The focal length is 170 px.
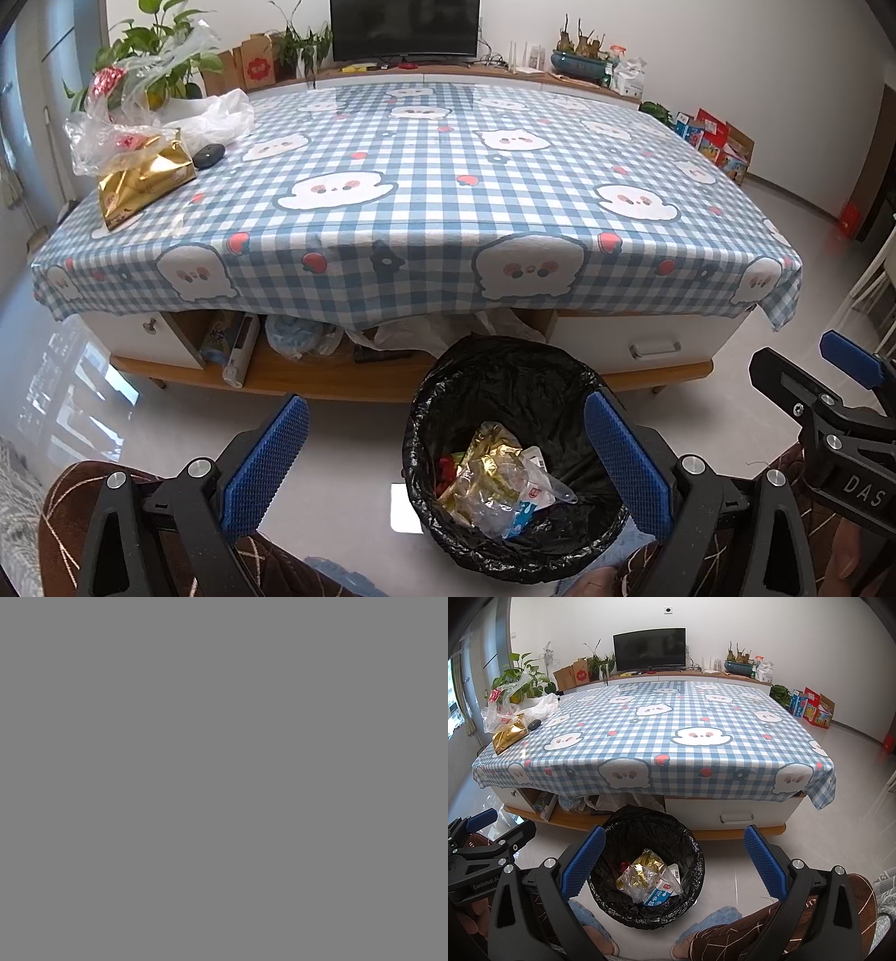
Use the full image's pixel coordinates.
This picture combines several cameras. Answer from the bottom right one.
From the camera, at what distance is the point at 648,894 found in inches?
15.41

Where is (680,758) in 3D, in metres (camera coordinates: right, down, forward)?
(0.007, -0.035, 0.295)

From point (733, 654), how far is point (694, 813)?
5.642 ft

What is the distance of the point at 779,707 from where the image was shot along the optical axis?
0.522 m

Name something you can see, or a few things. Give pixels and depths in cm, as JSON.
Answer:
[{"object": "small milk carton", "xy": [659, 895], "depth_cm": 44.6}]

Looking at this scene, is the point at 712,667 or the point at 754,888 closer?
the point at 754,888

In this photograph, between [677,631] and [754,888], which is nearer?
[754,888]

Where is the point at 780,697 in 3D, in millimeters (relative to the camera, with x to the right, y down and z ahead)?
(1139, -899, 1487)

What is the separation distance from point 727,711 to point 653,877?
1.691 ft

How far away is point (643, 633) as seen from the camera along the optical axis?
1.206 m

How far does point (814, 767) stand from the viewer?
28.4 centimetres

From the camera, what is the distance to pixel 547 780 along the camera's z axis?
332 millimetres

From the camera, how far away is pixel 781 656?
1.306 m

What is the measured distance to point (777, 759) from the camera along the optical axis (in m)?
0.293

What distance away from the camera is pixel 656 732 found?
362 millimetres

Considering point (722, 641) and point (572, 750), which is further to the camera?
point (722, 641)

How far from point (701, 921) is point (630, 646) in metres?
2.071

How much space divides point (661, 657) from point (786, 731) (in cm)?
156.6
